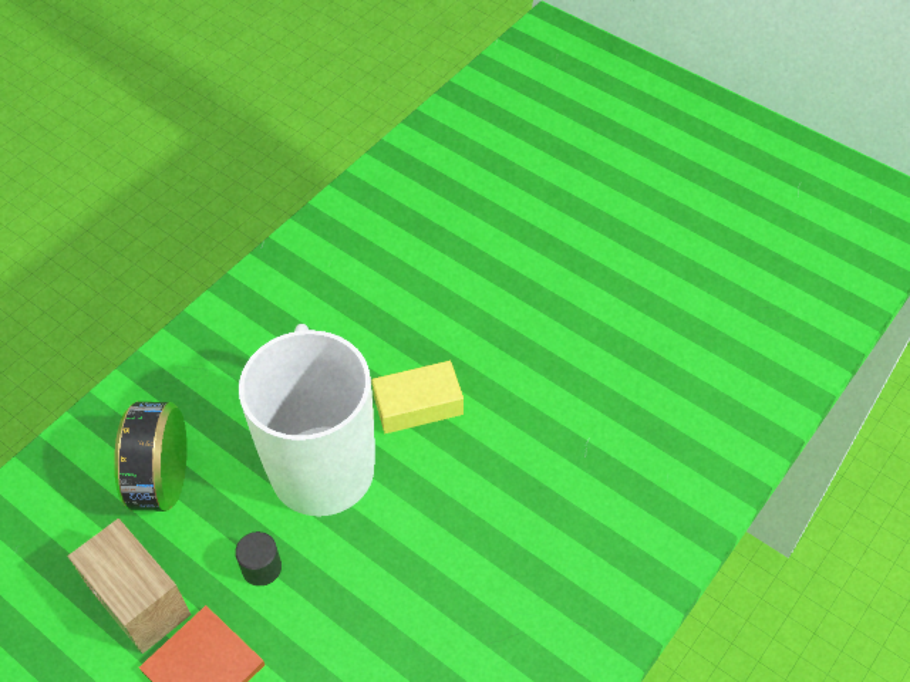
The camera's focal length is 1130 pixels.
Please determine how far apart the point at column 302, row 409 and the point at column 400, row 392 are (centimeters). 8.2
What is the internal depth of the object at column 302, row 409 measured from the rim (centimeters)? 12.6
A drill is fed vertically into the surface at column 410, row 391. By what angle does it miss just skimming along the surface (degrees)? 90
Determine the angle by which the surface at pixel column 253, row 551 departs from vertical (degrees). 90
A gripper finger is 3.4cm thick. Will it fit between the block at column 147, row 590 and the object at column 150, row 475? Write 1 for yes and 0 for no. 0
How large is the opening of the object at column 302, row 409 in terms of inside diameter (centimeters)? 8.9
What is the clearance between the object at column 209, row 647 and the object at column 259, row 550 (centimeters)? 3.5
